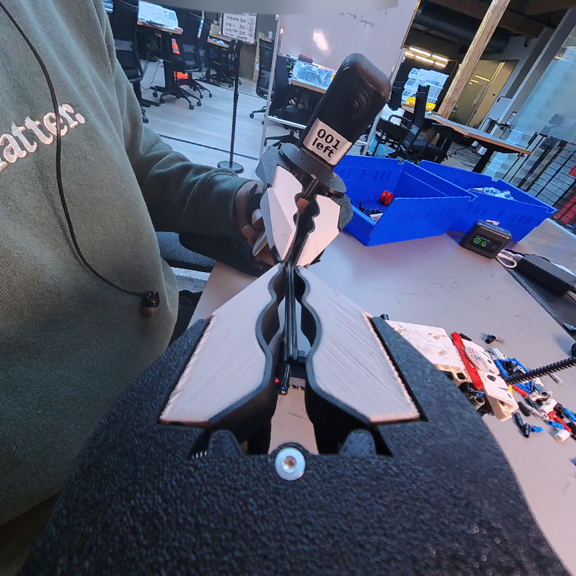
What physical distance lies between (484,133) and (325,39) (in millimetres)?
2237

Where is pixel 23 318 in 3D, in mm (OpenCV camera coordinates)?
(-144, 17, 147)

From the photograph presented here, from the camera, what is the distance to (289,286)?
0.430 ft

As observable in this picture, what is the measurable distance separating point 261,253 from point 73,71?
18.4 centimetres

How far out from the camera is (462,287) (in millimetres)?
467

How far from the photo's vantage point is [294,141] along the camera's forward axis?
3.197 meters

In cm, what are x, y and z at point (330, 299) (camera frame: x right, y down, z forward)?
(1.7, 0.5, 10.6)

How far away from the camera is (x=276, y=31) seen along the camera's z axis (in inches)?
77.66

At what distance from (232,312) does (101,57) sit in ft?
0.855

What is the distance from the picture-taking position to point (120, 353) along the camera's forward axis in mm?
195

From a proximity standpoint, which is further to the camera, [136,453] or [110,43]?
[110,43]

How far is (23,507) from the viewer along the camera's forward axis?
0.445ft

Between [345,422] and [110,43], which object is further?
[110,43]

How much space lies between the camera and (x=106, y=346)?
186 mm

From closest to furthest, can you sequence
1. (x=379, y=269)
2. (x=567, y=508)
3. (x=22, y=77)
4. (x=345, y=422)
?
(x=345, y=422)
(x=22, y=77)
(x=567, y=508)
(x=379, y=269)

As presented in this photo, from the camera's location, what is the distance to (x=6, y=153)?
0.144m

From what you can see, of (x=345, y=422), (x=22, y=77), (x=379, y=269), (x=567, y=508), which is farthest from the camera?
(x=379, y=269)

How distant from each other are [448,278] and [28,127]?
0.553 m

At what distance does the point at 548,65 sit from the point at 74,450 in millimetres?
7181

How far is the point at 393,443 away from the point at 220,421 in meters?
0.040

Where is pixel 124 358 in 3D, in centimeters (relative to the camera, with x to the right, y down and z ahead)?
(-12.0, 5.2, 19.7)

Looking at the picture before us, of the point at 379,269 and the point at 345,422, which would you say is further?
the point at 379,269

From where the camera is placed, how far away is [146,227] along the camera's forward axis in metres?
0.238
